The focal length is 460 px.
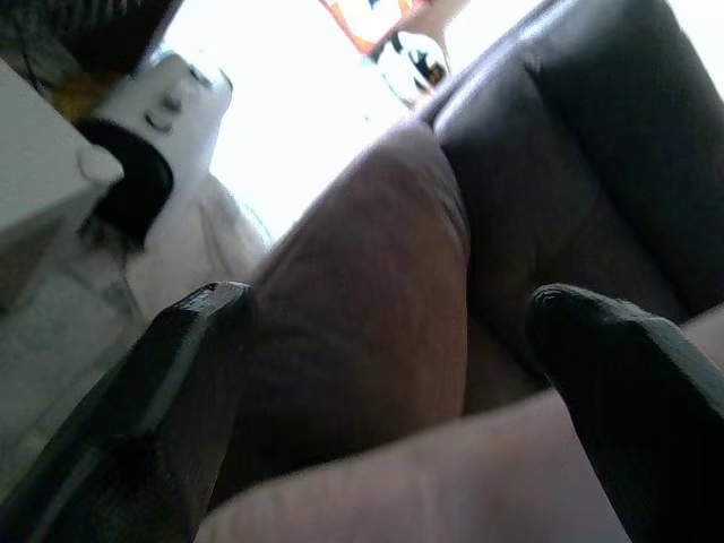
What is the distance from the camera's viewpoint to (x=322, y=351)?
0.335 m

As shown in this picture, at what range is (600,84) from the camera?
698 mm

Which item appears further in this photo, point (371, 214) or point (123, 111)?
point (123, 111)

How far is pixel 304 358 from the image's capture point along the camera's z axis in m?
0.327

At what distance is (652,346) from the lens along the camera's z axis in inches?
2.71

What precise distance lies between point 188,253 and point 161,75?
1.171ft

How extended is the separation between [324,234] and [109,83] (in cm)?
66.9

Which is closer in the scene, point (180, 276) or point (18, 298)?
point (18, 298)

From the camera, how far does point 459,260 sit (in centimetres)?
61.9

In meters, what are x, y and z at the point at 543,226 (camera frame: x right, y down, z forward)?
(0.306, -0.072, 0.772)

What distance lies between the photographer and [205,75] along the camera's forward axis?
0.951 m

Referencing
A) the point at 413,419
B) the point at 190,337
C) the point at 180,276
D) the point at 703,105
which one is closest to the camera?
the point at 190,337

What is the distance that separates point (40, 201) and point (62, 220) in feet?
0.283

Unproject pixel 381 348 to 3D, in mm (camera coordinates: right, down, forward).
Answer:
(15, 64, 366)

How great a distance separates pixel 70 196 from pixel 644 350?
0.565m

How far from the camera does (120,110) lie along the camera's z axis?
78.0cm

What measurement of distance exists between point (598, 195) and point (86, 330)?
35.71 inches

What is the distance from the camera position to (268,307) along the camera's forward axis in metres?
0.366

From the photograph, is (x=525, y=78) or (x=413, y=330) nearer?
(x=413, y=330)

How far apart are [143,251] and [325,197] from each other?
21.46 inches

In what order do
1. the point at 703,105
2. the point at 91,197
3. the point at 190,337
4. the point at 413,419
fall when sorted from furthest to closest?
the point at 703,105 → the point at 91,197 → the point at 413,419 → the point at 190,337

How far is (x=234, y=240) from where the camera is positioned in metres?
1.106

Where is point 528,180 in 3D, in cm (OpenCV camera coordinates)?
(27.1, -14.5, 74.6)
